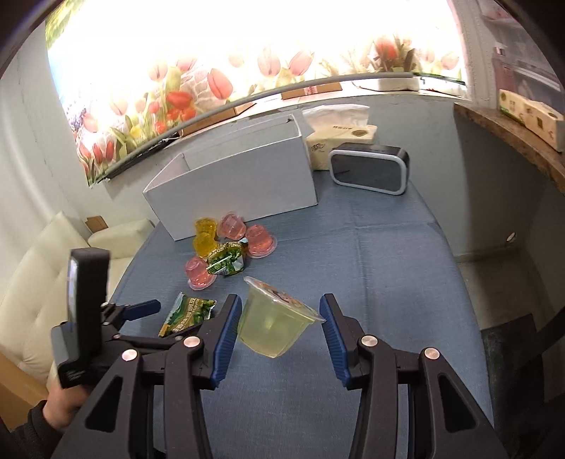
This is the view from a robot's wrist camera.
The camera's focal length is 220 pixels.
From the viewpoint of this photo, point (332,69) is 16 in away.
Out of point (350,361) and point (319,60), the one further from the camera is point (319,60).
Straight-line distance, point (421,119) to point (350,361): 26 in.
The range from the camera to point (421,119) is 17 in.
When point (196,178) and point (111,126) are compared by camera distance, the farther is point (111,126).
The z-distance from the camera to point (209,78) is 17 in.
